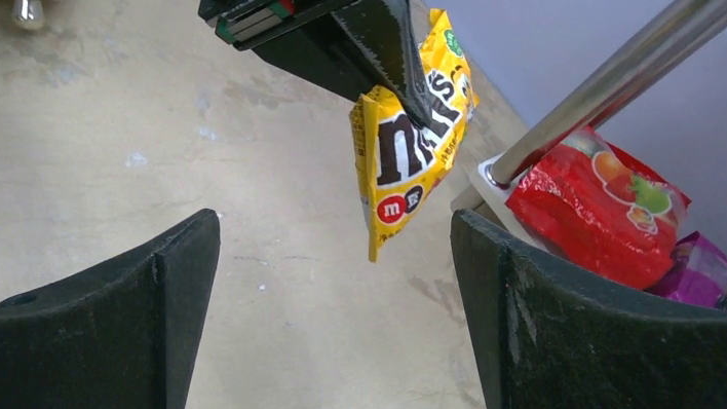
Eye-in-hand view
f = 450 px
Ignoring sideways offset, the yellow candy bag seen at x=406, y=153 is ahead of the fingertips along the approach axis by 3 centimeters.
The horizontal offset in the image from the tool tip to the packet seen at x=596, y=202 is 22 centimeters to the right.
The arm's lateral step to align the jaws with the yellow candy bag seen at x=406, y=153 is 3 centimeters to the right.
Moving straight along its axis, the tool tip reaches the level of the packet seen at x=596, y=202 after 13 centimeters.
